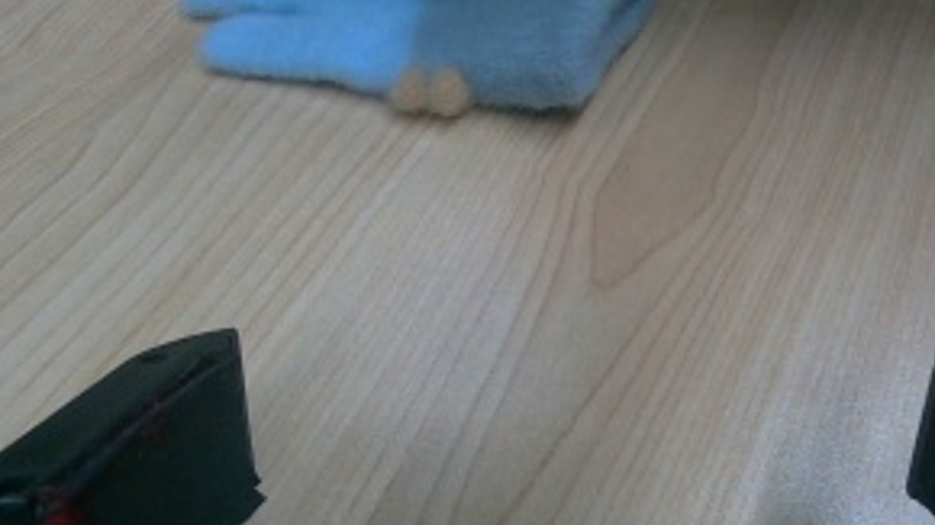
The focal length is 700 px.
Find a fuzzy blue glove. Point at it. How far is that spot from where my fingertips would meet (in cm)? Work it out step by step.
Where the fingertips would meet: pixel (575, 385), depth: about 11.4 cm
Fuzzy blue glove: pixel (443, 30), depth: about 16.4 cm
Forward = object depth - fingertip depth = 16.4 - 11.4 = 5.0 cm
Right of the fingertips: about -2.7 cm
Down from the fingertips: about -8.0 cm
Distance = sqrt(forward^2 + right^2 + down^2) = sqrt(5.0^2 + (-2.7)^2 + (-8.0)^2) = 9.8 cm
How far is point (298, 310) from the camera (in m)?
0.138
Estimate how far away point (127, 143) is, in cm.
16.8
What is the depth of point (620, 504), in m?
0.114
